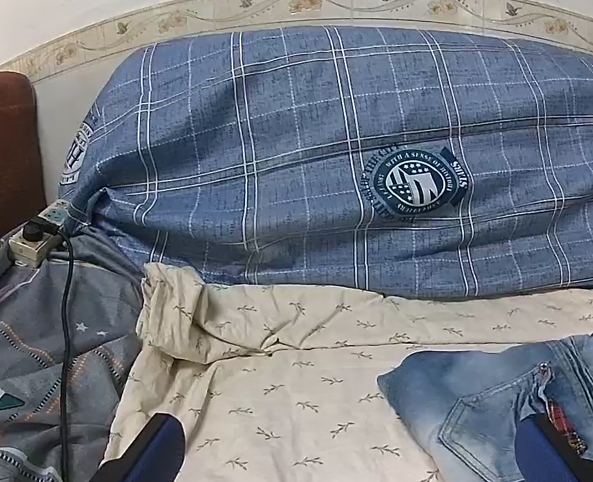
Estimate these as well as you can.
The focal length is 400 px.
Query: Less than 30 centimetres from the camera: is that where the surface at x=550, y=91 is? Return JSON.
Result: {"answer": false}
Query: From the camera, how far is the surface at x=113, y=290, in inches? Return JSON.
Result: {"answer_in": 20.1}
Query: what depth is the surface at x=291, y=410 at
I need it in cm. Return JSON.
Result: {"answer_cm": 38.8}
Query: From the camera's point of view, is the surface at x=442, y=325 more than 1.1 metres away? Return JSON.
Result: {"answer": false}
